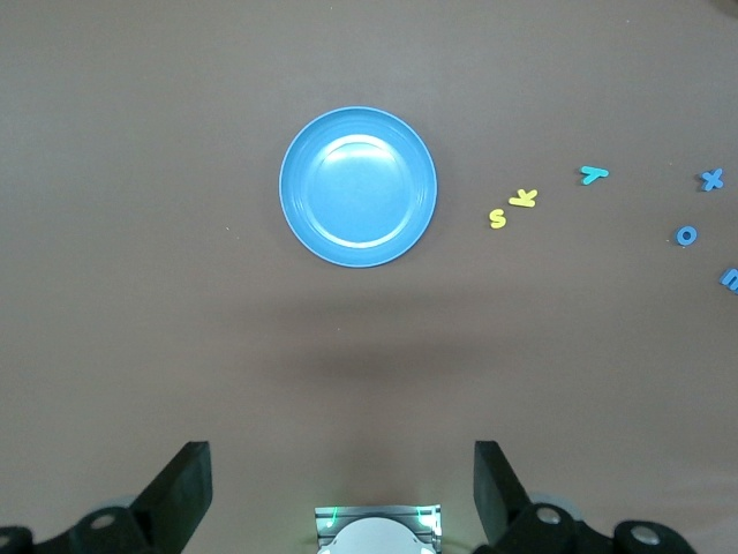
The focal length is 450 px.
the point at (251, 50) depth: 54.8 centimetres
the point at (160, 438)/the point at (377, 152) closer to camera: the point at (377, 152)
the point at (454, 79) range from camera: 55.0 centimetres
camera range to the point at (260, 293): 61.6 centimetres
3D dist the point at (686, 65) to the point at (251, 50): 53.3 centimetres
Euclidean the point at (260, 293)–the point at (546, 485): 51.3 centimetres
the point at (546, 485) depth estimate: 67.3 centimetres
